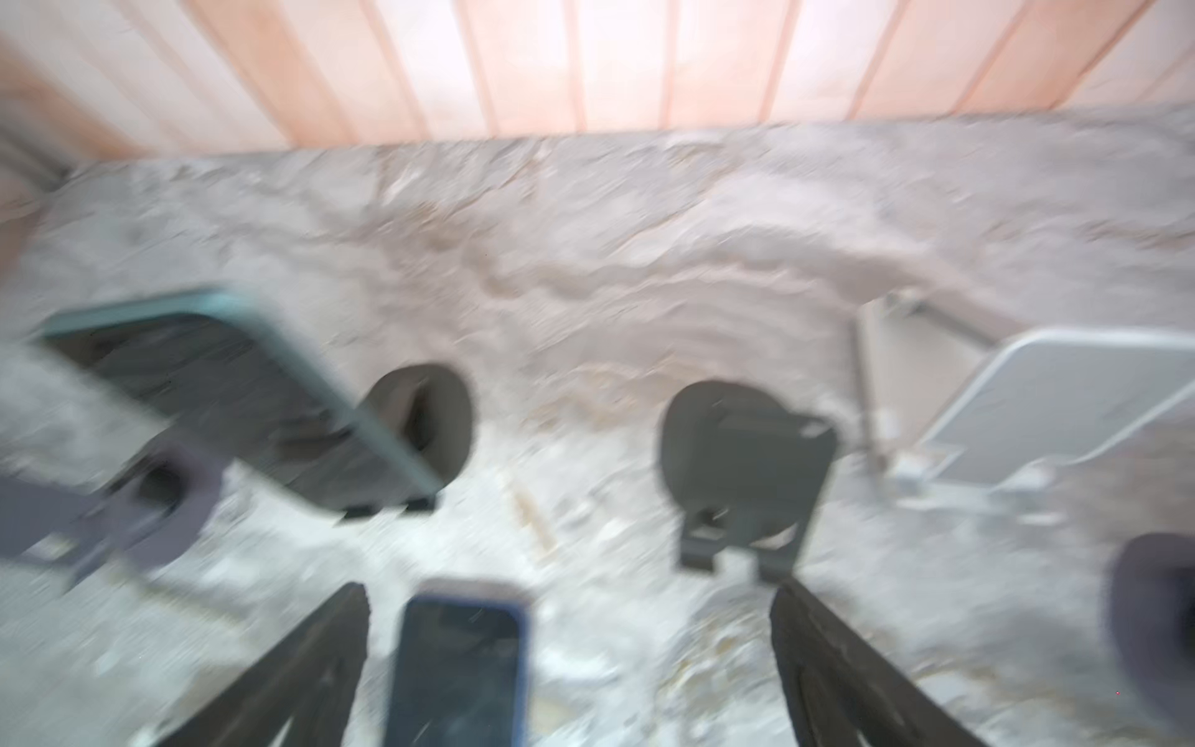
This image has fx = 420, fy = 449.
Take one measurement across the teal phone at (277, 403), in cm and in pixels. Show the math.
Physical size ≈ 14.1 cm
Opposite edges: (114, 303), (431, 498)
Apparent size = √((431 − 114)² + (498 − 303)²) = 372 px
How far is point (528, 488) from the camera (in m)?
0.248
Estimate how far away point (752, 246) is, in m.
0.284
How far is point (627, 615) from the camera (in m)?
0.218
